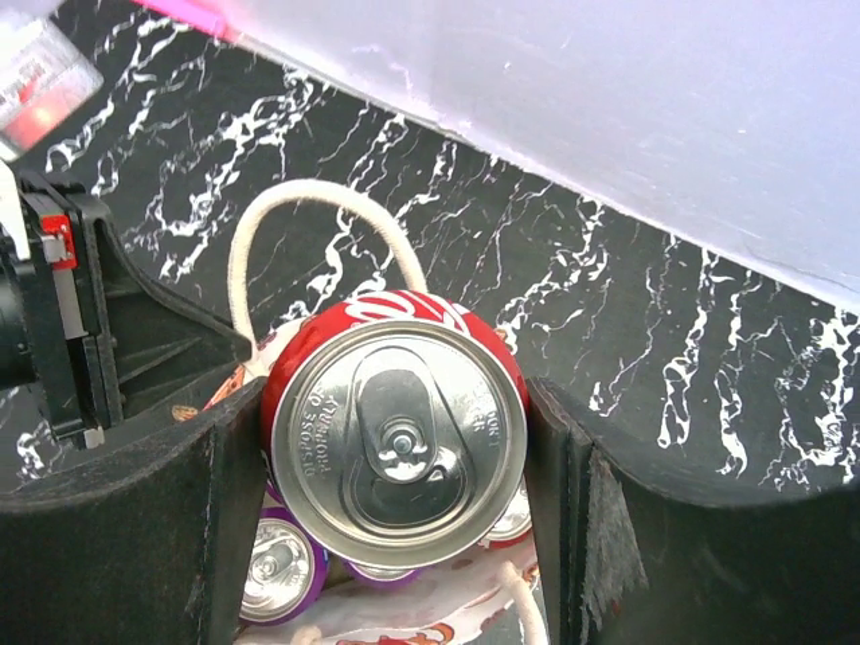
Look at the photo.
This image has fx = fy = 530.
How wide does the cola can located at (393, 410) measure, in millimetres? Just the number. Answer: 62
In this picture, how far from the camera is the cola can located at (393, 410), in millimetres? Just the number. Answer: 117
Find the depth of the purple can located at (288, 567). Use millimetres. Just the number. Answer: 296
